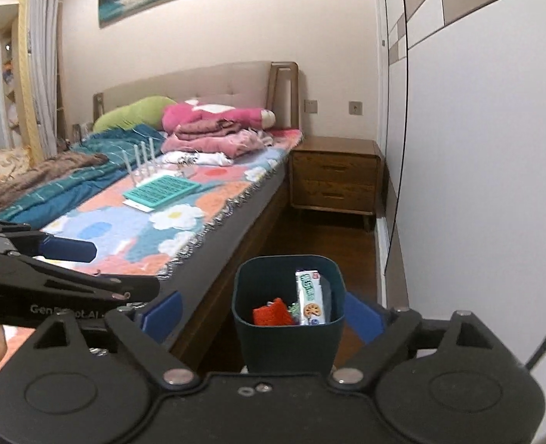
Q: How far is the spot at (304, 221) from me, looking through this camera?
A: Around 1.72 meters.
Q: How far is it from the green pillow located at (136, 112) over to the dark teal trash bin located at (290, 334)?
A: Around 1.78 meters.
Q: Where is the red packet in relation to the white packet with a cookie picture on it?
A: The red packet is next to the white packet, on its left, inside the same container.
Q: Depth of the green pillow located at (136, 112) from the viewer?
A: Around 1.66 meters.
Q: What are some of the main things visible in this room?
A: A bed with colorful bedding, a wooden nightstand, a bin, a curtain and black robot parts are in view.
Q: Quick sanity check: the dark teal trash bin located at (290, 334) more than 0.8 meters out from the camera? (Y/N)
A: N.
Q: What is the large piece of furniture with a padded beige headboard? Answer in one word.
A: Bed
